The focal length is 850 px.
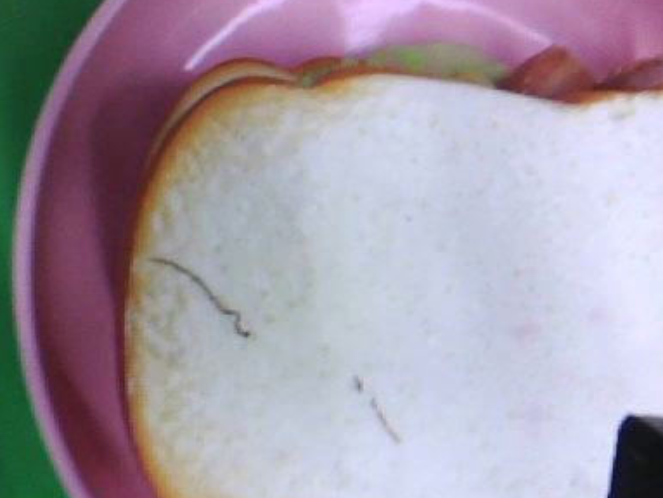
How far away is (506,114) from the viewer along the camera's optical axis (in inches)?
7.53

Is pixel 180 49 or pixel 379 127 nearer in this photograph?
pixel 379 127

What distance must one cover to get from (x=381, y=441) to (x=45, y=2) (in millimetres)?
134

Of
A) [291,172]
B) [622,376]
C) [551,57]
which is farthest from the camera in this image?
[551,57]

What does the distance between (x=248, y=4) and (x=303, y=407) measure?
100 mm

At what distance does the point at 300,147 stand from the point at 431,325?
4.8 centimetres

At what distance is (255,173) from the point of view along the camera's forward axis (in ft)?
0.582

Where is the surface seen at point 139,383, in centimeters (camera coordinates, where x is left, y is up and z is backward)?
(3.9, -2.7, -17.1)

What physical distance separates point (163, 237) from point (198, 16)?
6.2 centimetres

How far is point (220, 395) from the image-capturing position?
0.175 m

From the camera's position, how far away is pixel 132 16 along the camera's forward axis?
189 mm

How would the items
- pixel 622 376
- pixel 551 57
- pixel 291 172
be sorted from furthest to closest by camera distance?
pixel 551 57, pixel 622 376, pixel 291 172

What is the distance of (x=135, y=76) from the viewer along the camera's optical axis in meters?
0.199

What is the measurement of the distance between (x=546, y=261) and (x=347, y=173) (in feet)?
0.163

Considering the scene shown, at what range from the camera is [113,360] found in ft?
0.653

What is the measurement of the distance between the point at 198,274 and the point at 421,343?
51 millimetres

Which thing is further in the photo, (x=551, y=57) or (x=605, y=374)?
(x=551, y=57)

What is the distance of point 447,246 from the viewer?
18.9 centimetres

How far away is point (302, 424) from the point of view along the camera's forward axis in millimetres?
180

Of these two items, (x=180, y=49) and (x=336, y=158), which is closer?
(x=336, y=158)

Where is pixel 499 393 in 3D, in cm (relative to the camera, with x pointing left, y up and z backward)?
(-3.7, -3.2, -19.2)

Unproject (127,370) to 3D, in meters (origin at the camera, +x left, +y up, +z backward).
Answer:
(0.042, -0.025, -0.172)

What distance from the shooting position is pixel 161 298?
6.81 inches
